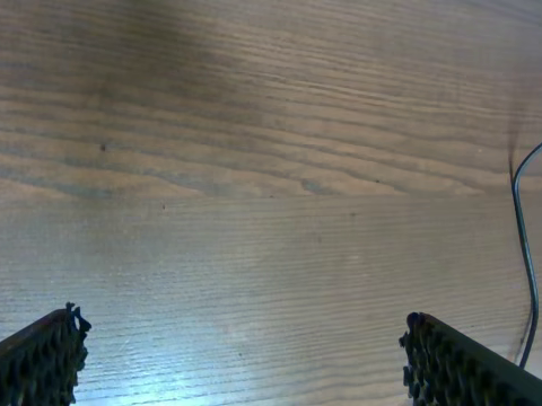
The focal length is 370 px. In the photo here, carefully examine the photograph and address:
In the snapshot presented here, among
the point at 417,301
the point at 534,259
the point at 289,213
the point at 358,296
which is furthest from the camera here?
the point at 534,259

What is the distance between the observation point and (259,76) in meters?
0.29

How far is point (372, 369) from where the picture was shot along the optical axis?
317 millimetres

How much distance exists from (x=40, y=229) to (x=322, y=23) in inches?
10.67

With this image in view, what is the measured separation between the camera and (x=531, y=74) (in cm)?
43.1

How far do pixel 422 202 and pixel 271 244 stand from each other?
160mm

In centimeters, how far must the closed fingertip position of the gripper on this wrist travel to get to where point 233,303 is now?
18.1

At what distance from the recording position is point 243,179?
27.9 centimetres

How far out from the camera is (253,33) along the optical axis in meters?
0.29

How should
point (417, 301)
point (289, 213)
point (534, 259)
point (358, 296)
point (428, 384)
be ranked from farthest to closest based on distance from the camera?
point (534, 259)
point (417, 301)
point (358, 296)
point (289, 213)
point (428, 384)

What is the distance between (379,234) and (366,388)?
13.2cm

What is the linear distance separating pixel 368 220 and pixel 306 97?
11.8cm

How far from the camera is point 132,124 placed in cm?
24.7

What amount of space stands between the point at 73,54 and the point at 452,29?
0.36 meters

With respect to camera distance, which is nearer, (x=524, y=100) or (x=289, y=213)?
(x=289, y=213)

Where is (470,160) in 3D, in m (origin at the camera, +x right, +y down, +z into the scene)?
(0.202, -0.043, 0.381)

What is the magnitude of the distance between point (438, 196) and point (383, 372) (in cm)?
17.0

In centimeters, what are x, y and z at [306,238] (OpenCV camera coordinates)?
(2.8, 2.9, 29.8)

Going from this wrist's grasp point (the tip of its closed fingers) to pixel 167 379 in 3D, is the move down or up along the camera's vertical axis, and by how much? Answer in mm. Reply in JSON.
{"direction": "down", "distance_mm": 88}

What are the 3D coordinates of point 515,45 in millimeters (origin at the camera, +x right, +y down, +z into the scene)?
(274, -177, 422)

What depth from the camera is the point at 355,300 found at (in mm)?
314

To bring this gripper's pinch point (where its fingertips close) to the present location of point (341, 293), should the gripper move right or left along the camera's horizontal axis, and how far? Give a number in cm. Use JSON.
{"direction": "right", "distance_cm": 6.4}

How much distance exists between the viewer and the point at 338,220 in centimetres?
31.1

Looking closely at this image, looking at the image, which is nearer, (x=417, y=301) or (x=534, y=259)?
(x=417, y=301)

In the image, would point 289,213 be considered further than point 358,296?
No

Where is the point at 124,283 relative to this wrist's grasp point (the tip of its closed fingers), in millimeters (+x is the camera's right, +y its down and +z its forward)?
(-92, 20, 145)

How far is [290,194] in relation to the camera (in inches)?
11.60
